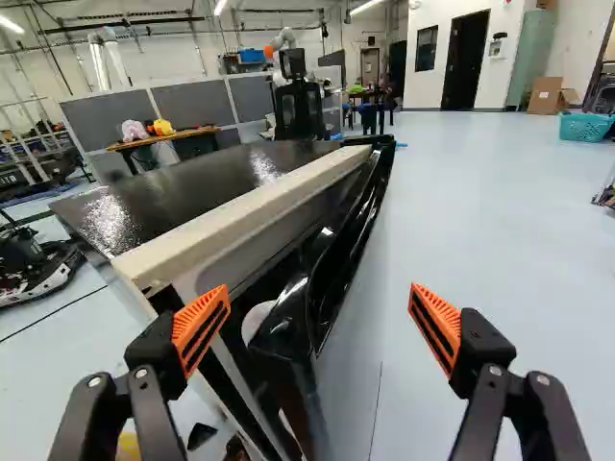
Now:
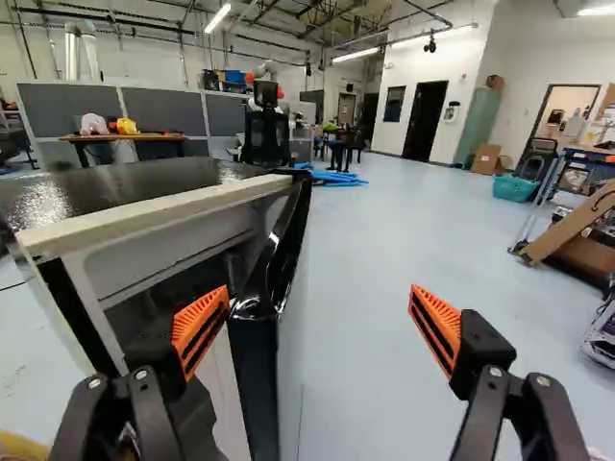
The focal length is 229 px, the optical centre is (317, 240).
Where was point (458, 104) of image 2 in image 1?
[505, 35]
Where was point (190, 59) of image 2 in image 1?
[205, 46]
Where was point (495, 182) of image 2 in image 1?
[562, 122]
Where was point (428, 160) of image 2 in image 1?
[473, 108]
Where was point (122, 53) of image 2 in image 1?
[142, 55]
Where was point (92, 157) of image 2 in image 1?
[139, 163]
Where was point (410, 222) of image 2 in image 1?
[466, 182]
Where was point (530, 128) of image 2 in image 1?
[597, 51]
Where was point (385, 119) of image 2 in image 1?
[417, 69]
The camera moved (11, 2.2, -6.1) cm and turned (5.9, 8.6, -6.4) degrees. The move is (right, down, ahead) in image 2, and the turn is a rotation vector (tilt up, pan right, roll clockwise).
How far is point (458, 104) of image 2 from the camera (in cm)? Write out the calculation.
In image 1: (505, 35)
Lens distortion: too large to triangulate
Estimated depth ≈ 566.0 cm
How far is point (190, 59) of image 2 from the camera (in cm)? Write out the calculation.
In image 1: (205, 46)
Lens distortion: small
With the camera's turn undone = (205, 46) rotated by (-5.9, -8.6, 6.4) degrees = (192, 58)
Parallax in x = 192 - 190 = 2 px, too small to triangulate
Estimated depth ≈ 625.8 cm
